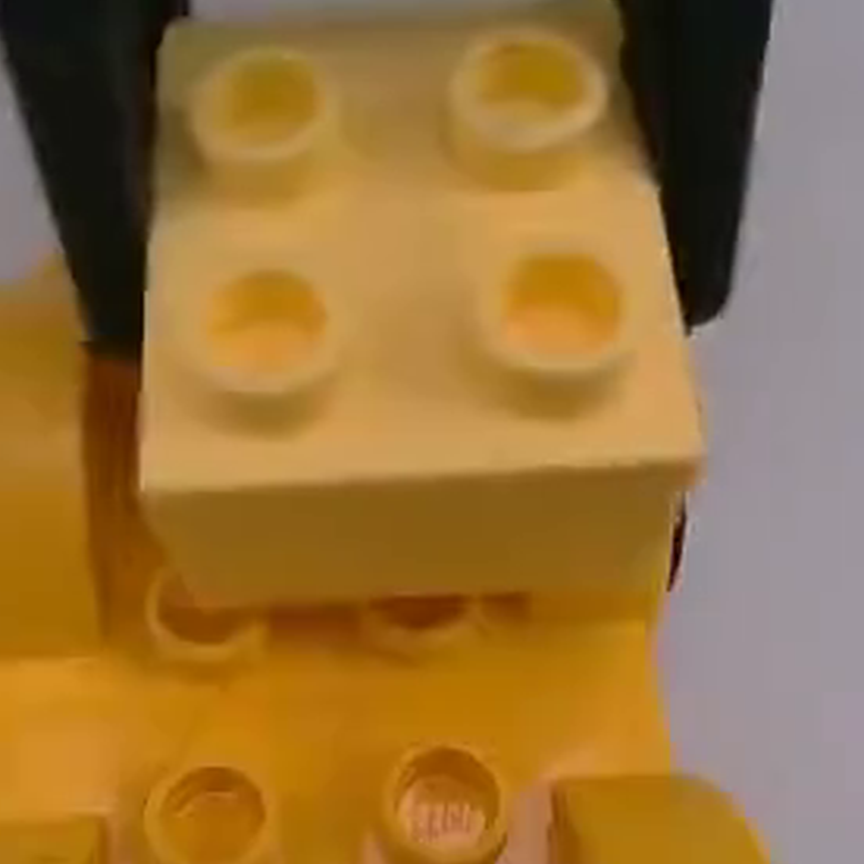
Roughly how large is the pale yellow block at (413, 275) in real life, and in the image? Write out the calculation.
Actual size ≈ 3.9 cm
Opposite edges: (401, 8), (428, 592)
Size in pixels = √((428 − 401)² + (592 − 8)²) = 585 px
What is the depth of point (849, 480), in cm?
12.9
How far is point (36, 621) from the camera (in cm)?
9.4
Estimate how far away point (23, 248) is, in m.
0.139
